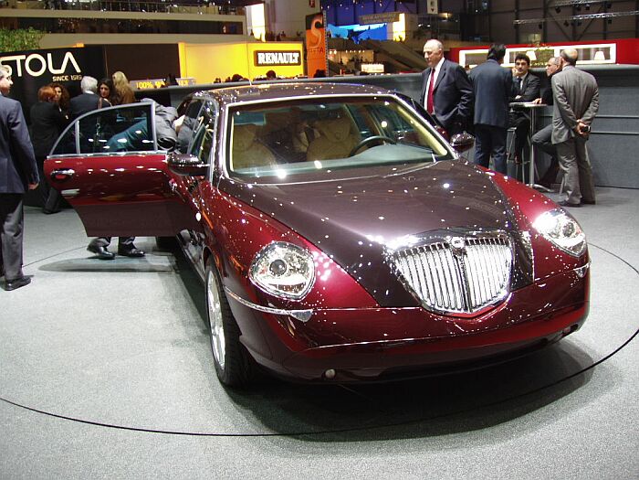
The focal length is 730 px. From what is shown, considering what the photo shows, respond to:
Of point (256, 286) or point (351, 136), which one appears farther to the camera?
point (351, 136)

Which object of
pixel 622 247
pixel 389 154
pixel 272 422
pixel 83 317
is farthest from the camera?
pixel 622 247

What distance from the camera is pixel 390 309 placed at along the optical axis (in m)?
2.96

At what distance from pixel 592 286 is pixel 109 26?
32055mm

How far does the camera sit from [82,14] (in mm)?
32844

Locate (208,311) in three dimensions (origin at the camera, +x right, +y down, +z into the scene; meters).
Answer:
(-0.62, 0.40, 4.07)

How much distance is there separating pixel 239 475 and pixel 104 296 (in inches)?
122

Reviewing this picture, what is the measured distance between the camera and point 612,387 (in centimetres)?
349

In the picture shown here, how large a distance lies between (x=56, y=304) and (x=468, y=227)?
3.56 m

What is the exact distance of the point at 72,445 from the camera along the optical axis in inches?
128

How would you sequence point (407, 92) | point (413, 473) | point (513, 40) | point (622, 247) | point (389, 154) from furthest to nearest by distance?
point (513, 40) → point (407, 92) → point (622, 247) → point (389, 154) → point (413, 473)

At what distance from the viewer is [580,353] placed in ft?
12.8

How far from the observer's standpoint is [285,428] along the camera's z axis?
328 centimetres

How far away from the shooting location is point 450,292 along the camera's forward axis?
3.04m

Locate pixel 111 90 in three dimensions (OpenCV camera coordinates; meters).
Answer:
(-2.81, -2.02, 9.88)

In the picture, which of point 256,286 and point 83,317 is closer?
point 256,286

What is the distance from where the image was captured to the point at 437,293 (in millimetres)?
3027

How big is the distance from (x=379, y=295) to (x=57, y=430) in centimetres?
167

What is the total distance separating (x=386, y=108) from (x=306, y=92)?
520mm

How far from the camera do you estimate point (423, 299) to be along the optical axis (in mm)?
3004

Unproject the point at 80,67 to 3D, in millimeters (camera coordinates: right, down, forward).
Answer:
(-3956, -2859, 12117)

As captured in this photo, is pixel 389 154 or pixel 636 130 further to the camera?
pixel 636 130

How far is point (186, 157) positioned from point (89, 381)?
1356mm
